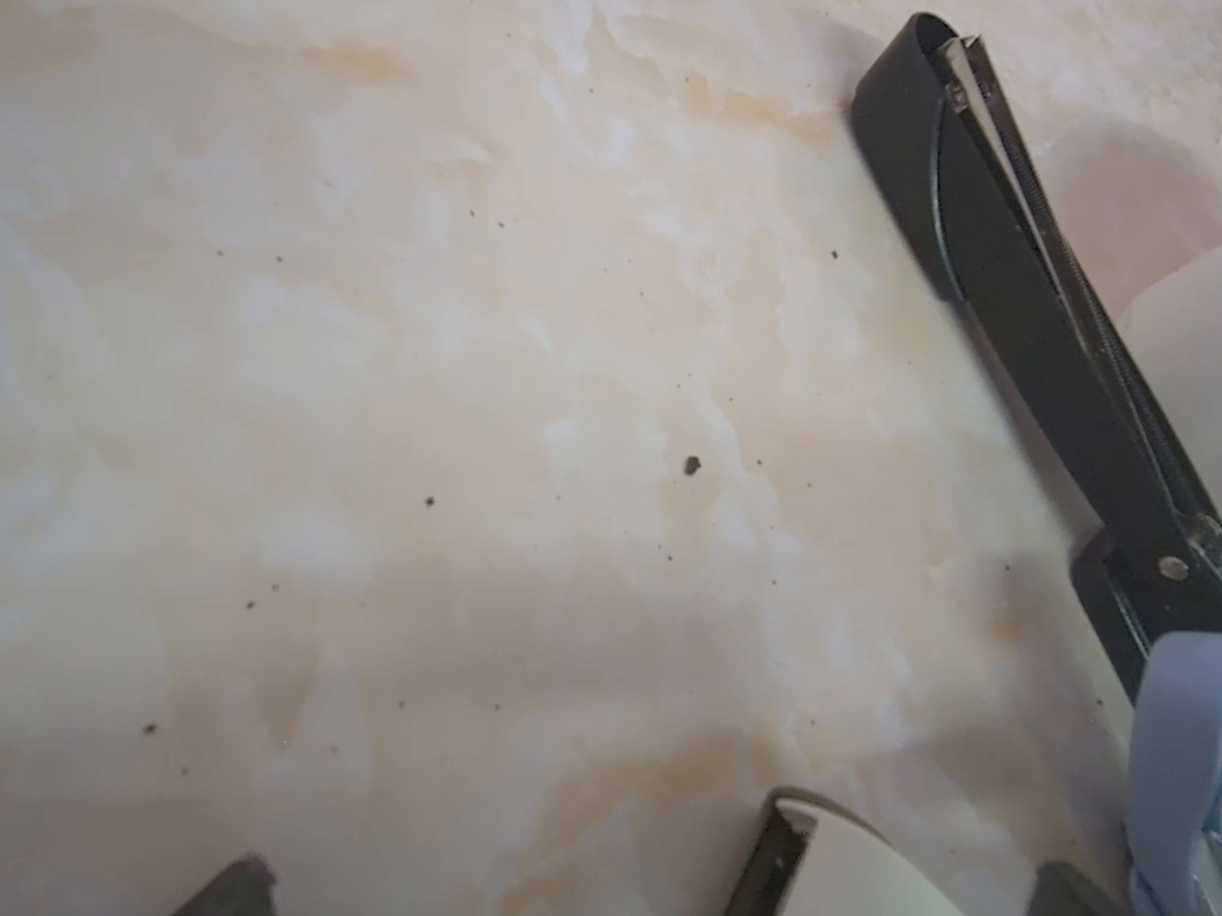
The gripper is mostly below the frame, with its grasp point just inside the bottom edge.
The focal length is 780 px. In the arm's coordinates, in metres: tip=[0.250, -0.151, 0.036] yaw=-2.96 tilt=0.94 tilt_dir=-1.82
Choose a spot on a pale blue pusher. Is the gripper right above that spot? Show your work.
Pale blue pusher: at (1194, 721)
Where the gripper would land: (535, 883)
Error right in the image ≈ 0.124 m
Error up in the image ≈ 0.023 m
Image right, in the arm's axes = (cos(yaw), sin(yaw)) = (cos(-2.96), sin(-2.96)) = (-0.984, -0.181)
Image up, in the arm's axes = (-sin(yaw), cos(yaw)) = (0.181, -0.984)
Move = error right * image right + error up * image up = 0.124 * (-0.984, -0.181) + 0.023 * (0.181, -0.984) = (-0.118, -0.045) m
New position = tip + move = (0.250, -0.151) + (-0.118, -0.045) = (0.132, -0.196) m
Distance to move = sqrt((-0.118)^2 + (-0.045)^2) = 0.126 m
Lined up (within 0.02 m)? 0.126 >= 0.02, so no
